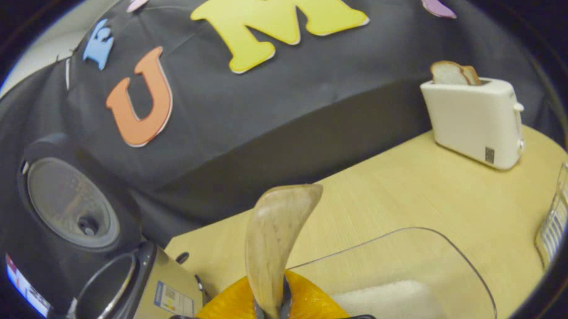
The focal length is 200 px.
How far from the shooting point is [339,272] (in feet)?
0.76

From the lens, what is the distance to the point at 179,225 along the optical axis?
2.251 feet

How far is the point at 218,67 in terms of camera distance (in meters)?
0.45

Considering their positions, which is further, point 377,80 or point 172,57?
point 172,57

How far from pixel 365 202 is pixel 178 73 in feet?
1.90

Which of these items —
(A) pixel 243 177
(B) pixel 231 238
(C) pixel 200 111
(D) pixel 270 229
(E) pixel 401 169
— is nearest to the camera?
(D) pixel 270 229

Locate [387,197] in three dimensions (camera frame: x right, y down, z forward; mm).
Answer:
(192, 70, 338)

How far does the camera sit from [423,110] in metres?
0.42

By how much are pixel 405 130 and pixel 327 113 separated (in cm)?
21.1

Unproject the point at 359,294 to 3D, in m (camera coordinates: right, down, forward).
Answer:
(0.097, 0.175, 0.181)

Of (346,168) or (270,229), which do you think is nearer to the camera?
(270,229)

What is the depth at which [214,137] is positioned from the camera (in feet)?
1.69

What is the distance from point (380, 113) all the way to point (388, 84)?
8.6 centimetres

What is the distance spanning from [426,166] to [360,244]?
25.3cm

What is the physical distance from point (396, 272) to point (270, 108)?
43.8cm

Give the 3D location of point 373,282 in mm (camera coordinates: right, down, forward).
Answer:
(116, 163, 190)

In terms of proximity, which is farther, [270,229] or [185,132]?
[185,132]

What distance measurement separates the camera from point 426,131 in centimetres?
45.8

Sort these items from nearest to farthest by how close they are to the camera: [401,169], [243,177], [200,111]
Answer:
[401,169] < [200,111] < [243,177]

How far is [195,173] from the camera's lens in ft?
1.86

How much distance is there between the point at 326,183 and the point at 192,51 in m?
0.53

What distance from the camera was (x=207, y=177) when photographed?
573mm

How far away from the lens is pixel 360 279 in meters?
0.20
